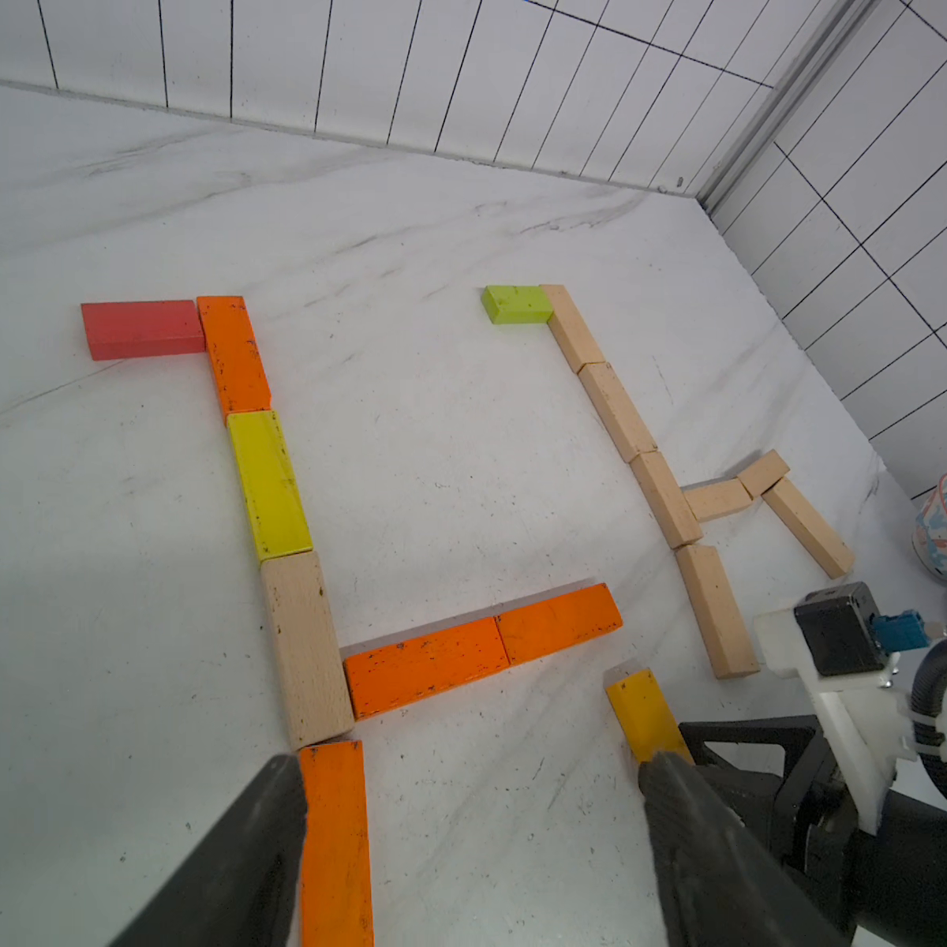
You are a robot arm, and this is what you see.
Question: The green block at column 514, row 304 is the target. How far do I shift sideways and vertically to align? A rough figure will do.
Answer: 44 millimeters to the right, 4 millimeters up

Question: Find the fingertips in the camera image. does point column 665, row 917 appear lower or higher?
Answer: Lower

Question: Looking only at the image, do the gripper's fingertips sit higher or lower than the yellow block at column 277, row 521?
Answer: Lower

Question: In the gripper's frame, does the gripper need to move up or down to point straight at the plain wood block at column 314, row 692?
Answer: Down

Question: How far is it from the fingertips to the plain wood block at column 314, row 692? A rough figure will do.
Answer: ~185 millimeters

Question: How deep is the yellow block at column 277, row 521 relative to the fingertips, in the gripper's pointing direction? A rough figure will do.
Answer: ~185 millimeters

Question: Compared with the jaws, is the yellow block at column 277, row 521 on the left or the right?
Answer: Left

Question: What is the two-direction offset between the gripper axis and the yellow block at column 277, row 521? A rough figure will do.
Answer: 101 millimeters to the left, 63 millimeters down

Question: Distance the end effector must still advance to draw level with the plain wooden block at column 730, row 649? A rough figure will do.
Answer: ~217 millimeters

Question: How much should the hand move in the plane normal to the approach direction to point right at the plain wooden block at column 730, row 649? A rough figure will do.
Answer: 184 millimeters to the right, 179 millimeters down

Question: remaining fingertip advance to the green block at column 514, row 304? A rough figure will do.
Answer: ~413 millimeters

